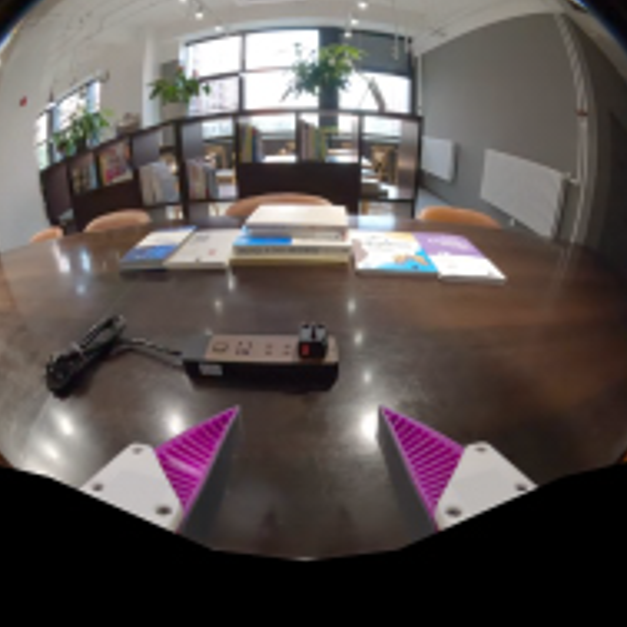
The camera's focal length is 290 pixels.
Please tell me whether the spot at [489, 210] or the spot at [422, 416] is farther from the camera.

the spot at [489, 210]

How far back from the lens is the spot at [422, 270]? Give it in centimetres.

62.8 centimeters

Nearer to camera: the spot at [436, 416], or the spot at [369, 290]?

the spot at [436, 416]

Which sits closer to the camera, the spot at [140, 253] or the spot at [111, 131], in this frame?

the spot at [140, 253]

